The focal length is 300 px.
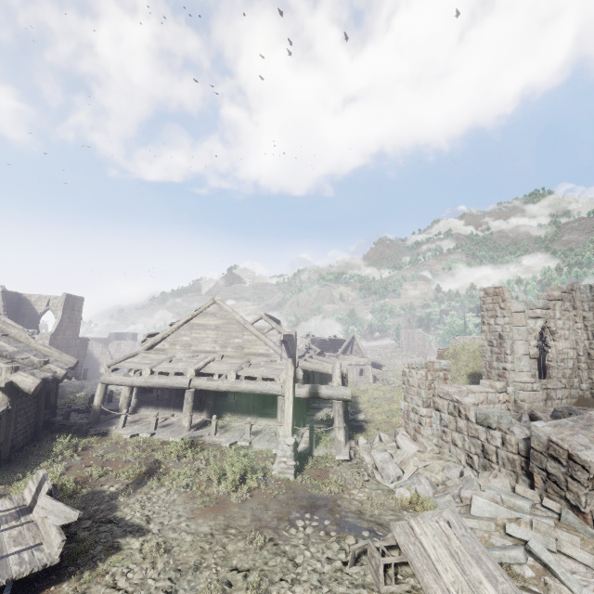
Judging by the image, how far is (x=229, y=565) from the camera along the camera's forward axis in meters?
6.02

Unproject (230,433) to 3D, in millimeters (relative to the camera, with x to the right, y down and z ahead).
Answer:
(-2919, 6021, 13062)

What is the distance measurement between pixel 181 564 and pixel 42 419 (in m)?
11.0

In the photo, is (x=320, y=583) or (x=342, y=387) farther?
(x=342, y=387)

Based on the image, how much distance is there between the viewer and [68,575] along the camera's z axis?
563 cm

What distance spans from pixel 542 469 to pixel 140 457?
12.5 m

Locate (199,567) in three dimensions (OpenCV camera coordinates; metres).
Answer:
(-1.96, 5.42, 5.95)

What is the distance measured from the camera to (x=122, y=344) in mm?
63062

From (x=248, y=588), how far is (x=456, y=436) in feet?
25.6

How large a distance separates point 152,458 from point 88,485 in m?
2.32

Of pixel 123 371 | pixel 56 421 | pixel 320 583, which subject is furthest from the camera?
pixel 123 371

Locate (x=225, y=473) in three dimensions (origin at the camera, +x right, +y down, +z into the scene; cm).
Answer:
(-240, 589, 989)

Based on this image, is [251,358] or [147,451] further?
[251,358]

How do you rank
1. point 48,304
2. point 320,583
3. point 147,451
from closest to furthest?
point 320,583
point 147,451
point 48,304

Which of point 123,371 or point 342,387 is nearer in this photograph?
point 342,387

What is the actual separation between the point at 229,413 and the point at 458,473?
10.3m

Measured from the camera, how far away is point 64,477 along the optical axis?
849 cm

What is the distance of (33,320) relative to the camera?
102ft

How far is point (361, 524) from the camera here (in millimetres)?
7508

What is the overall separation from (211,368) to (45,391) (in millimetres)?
7038

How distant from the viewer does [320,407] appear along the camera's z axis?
701 inches

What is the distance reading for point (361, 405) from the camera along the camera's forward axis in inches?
770

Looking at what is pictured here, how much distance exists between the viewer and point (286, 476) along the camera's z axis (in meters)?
9.62
